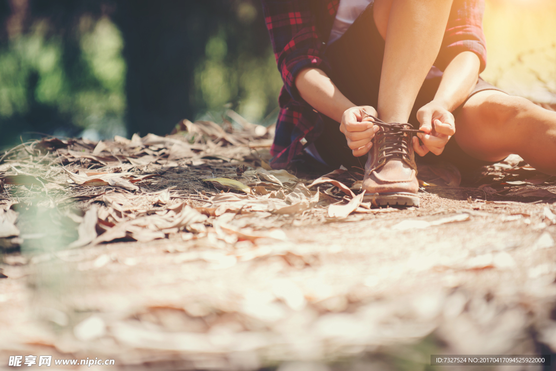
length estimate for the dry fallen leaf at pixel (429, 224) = 12.4 centimeters
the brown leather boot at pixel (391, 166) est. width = 9.6 centimeters
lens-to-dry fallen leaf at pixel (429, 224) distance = 61.3 centimeters
